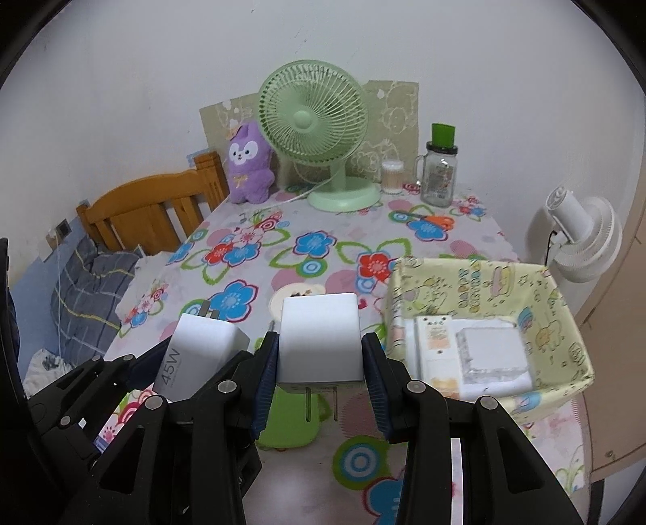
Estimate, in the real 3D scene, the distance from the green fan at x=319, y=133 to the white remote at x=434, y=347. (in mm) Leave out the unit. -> 375
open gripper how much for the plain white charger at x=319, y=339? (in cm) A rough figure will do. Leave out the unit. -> 4
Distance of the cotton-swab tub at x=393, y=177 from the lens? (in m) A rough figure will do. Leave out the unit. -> 0.54
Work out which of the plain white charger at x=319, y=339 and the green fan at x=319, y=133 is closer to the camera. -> plain white charger
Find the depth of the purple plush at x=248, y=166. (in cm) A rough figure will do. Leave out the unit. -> 56
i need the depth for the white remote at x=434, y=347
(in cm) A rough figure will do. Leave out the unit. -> 23
